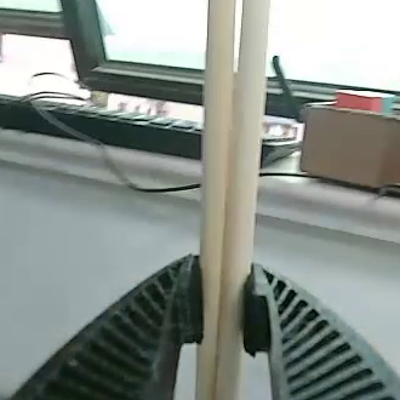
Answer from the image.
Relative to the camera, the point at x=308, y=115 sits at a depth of 0.366 meters.
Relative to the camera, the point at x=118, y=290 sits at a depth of 0.499 meters.
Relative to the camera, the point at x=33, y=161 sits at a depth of 0.484 meters.
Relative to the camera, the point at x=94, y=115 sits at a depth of 0.441 meters.
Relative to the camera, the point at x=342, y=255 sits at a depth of 0.399 meters.
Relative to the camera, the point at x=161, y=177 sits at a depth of 0.415 meters.
